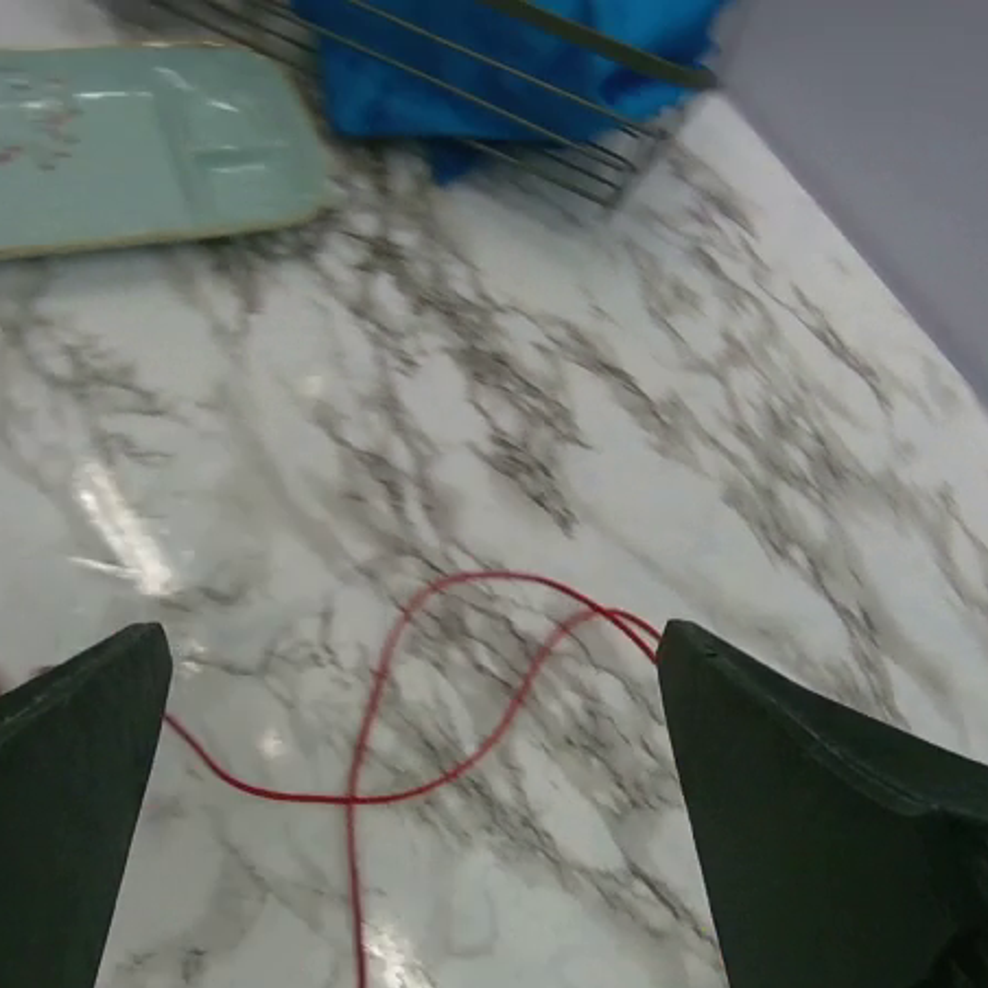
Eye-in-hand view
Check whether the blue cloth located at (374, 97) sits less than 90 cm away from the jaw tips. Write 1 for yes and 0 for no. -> 1
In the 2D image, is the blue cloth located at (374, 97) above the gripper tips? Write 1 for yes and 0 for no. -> 1.
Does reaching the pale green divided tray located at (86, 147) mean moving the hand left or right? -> Left.
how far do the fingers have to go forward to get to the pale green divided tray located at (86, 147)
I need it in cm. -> Approximately 37.8 cm.
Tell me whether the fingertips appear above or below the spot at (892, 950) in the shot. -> Above.
